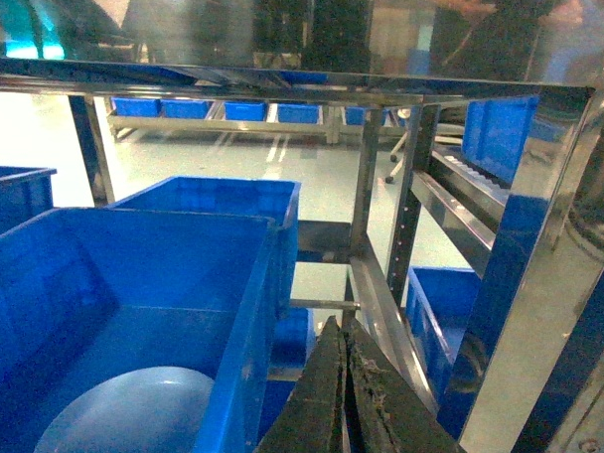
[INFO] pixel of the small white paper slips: no small white paper slips in view
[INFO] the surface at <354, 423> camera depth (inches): 3.3
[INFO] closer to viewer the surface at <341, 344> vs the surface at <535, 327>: surface at <341, 344>
